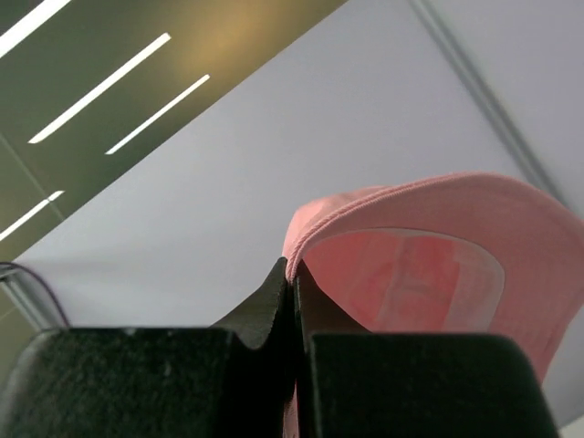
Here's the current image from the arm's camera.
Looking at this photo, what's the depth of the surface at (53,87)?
42.4 inches
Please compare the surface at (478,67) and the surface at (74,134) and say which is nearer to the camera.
The surface at (478,67)
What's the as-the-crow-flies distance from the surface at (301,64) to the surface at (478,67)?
13.2 inches
